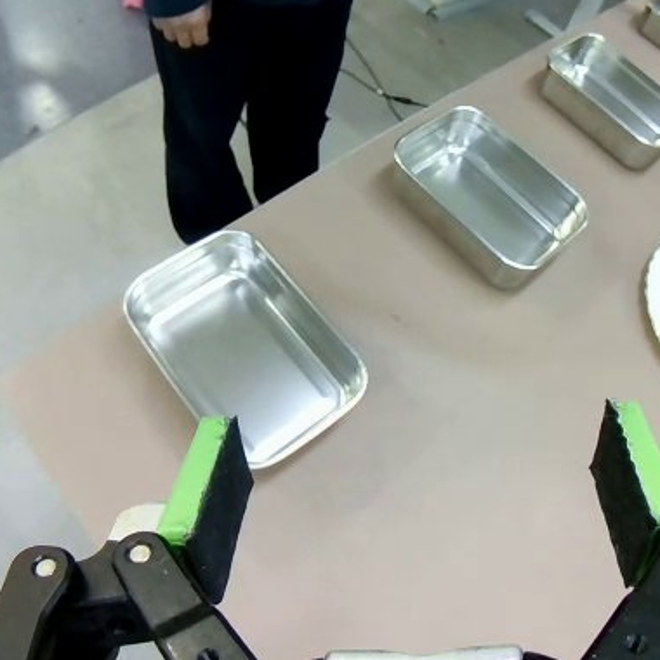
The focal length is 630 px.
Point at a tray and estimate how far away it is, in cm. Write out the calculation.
Pixel: (224, 323)
Edges: (183, 396), (301, 293)
Size in the image = √((301 − 183)² + (396 − 293)²) = 157 px
True size ≈ 12.6 cm
Depth = focal length × true size / size in the image = 630 × 12.6 / 157 = 50.6 cm
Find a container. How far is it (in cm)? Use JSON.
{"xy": [634, 94], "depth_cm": 76.6}
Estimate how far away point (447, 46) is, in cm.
218.9
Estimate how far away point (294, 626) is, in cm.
41.2
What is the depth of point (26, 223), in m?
1.569
